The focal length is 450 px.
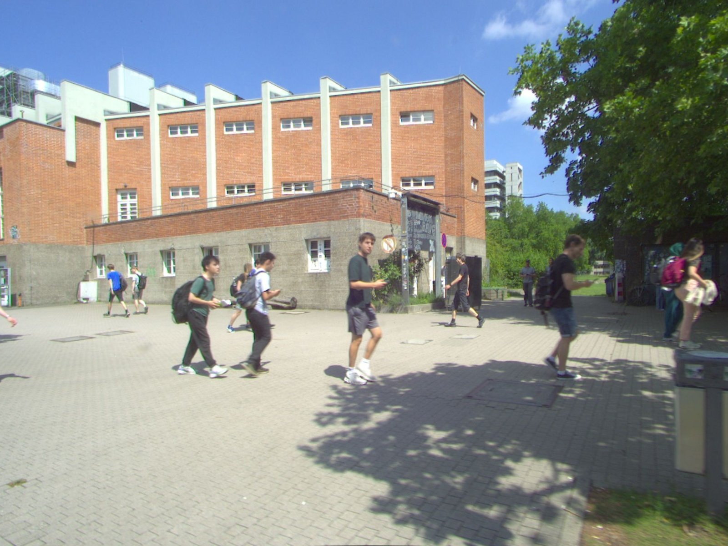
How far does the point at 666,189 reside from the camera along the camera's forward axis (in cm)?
1278

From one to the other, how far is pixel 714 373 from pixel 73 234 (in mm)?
27775

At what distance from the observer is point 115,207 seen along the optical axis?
25.9m

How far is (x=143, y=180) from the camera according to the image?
25628 millimetres

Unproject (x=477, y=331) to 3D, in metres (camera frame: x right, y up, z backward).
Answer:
(2.59, -1.26, -10.08)

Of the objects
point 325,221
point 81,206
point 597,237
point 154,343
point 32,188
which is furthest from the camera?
point 597,237

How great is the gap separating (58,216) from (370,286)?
24.5 metres

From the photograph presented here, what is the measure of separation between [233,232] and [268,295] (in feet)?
43.2

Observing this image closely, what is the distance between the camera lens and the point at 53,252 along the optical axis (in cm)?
2356

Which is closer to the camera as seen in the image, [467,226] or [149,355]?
[149,355]

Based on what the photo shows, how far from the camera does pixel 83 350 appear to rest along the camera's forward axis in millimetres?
8957

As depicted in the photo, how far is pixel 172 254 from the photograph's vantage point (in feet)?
69.7

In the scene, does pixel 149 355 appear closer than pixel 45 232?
Yes

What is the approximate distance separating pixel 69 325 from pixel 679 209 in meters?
17.7

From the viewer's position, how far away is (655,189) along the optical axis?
1336 centimetres

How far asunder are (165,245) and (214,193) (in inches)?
194

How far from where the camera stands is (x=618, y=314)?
46.9ft

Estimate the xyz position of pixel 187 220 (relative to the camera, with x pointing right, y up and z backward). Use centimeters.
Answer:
(-794, 225, -2030)

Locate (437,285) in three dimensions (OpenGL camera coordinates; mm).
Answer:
(2825, -447, -17194)

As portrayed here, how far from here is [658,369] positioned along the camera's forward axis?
19.1 feet

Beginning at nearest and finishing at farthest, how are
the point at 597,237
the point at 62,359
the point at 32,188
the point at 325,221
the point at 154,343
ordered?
1. the point at 62,359
2. the point at 154,343
3. the point at 325,221
4. the point at 32,188
5. the point at 597,237

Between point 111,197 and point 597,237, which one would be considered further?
point 597,237

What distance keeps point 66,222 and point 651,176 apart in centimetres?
2687
